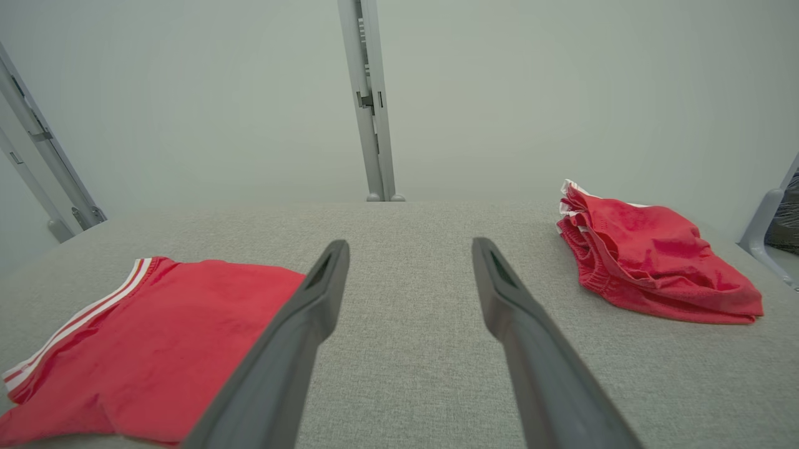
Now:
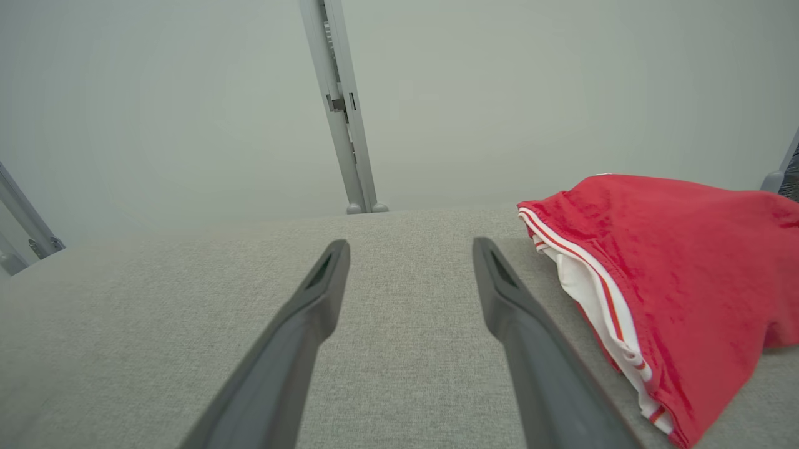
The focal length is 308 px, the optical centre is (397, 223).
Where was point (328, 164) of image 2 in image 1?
[352, 154]
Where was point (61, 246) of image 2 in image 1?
[102, 215]
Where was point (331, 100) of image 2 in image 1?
[360, 96]
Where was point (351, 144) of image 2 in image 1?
[375, 136]
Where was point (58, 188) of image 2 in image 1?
[102, 160]
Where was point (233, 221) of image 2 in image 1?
[261, 201]
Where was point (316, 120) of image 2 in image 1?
[345, 113]
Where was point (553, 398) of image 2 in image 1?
on the gripper
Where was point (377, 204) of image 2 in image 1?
[395, 195]
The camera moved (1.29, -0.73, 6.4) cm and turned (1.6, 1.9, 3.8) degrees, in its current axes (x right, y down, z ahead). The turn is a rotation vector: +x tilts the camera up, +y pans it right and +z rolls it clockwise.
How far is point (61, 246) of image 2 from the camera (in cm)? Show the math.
Same point in image 1: (102, 215)
Lens distortion: too large to triangulate
Depth ≈ 94.2 cm
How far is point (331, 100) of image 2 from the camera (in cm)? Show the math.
Same point in image 1: (360, 96)
Lens distortion: small
With the camera's turn undone = (360, 96) rotated by (-1.6, -1.9, -3.8) degrees = (342, 108)
Disparity in x = 342 − 331 = 11 px
Pixels from centre = 342 − 397 = -55 px
Depth = (focal length × move right − pixels from centre × move ahead) / disparity = (308 × 1.29 − (-55) × 6.4) / 11 = (397.32 − (-352)) / 11 = 749.32 / 11 = 68.1 cm
